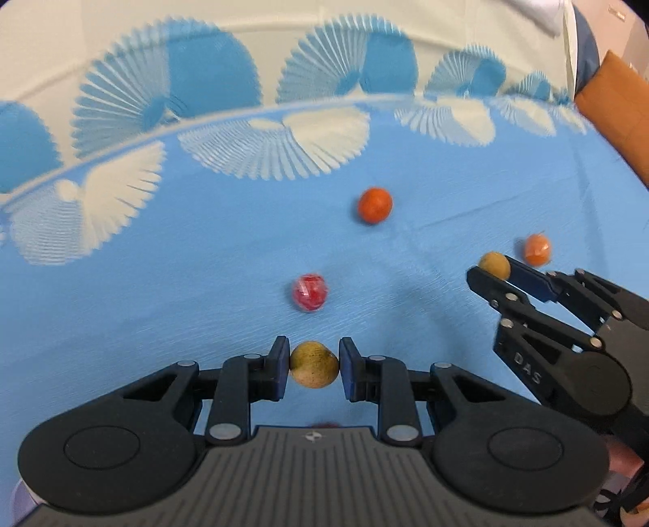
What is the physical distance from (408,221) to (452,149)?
183mm

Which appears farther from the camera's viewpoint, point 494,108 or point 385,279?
point 494,108

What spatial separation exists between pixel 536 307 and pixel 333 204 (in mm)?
253

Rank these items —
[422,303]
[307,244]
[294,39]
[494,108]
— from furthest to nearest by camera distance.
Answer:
1. [494,108]
2. [294,39]
3. [307,244]
4. [422,303]

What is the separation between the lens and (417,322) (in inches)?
9.86

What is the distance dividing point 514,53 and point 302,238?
0.704 m

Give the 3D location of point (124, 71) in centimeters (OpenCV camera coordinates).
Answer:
(-23.4, -24.4, 25.1)

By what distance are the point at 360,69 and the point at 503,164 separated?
274 mm

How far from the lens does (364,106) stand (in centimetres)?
42.3

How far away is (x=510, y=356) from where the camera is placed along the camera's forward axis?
0.128 meters

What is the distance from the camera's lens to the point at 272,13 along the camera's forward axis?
28.5 centimetres

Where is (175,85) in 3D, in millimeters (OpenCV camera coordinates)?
(-180, -237, 302)

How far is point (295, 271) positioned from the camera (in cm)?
26.9

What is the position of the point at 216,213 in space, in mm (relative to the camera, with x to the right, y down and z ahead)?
(-104, -60, 298)

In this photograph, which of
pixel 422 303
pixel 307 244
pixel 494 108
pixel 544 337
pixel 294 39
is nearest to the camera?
pixel 544 337

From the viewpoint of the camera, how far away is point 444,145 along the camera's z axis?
39.2cm

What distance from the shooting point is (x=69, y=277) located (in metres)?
0.246

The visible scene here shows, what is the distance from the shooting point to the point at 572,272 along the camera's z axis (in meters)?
0.292

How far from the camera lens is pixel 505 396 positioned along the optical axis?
6.7 cm

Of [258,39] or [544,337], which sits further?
[258,39]

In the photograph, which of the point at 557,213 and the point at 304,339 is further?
the point at 557,213

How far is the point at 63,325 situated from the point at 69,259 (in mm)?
81

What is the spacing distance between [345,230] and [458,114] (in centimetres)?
36.5
